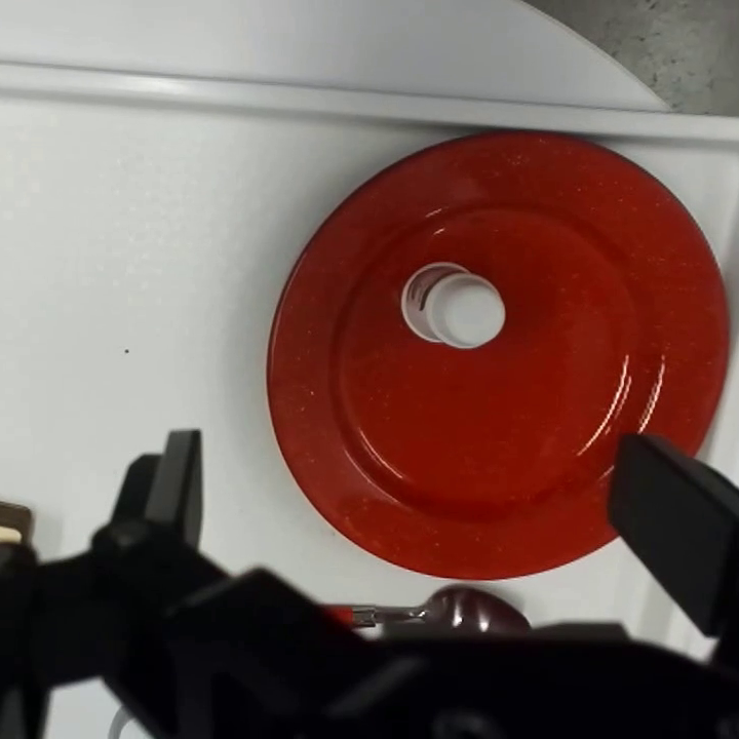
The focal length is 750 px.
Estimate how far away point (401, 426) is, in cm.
44.7
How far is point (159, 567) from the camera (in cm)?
10.8
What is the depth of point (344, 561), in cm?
47.4
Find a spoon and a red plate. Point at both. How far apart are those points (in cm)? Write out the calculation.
Spoon: pixel (463, 609), depth ≈ 47.3 cm
Red plate: pixel (450, 442), depth ≈ 45.3 cm
Offset across the image ≈ 10.7 cm
Depth offset = 47.3 - 45.3 = 2.0 cm
Total distance = sqrt(offset across the image^2 + depth offset^2) = sqrt(10.7^2 + 2.0^2) = 10.9 cm
